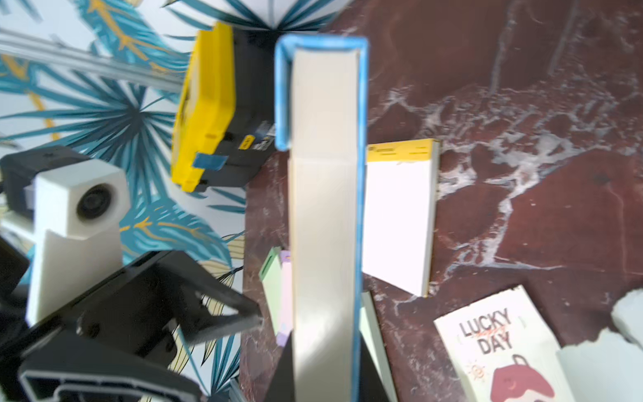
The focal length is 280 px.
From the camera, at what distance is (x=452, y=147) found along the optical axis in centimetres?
26.9

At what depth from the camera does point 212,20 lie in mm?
499

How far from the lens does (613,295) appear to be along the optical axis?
0.18 meters

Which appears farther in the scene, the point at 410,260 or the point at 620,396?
the point at 410,260

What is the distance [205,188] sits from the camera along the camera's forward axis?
68.7 cm

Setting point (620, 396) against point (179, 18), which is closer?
point (620, 396)

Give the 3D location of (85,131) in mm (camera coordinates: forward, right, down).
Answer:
(621, -532, -149)

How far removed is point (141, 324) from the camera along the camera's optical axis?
18.8 centimetres

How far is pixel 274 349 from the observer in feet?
1.89

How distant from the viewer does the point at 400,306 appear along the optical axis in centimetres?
31.7

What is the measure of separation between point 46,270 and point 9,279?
68mm

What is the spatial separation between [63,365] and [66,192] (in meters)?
0.07

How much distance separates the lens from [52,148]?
146mm

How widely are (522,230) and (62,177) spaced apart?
11.64 inches

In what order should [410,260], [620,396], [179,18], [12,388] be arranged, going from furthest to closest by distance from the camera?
[179,18]
[410,260]
[620,396]
[12,388]

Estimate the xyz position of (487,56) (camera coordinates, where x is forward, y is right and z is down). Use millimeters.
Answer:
(241, 149, -122)

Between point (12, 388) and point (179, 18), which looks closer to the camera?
point (12, 388)

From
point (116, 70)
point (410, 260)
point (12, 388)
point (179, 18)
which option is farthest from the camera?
point (116, 70)

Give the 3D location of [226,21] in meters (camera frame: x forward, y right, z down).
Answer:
(0.498, -0.176, -0.312)

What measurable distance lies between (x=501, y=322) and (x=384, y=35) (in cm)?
31.9

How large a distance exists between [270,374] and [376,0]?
0.65 meters

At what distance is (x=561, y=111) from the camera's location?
0.20 m

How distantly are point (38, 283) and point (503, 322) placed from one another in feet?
1.01
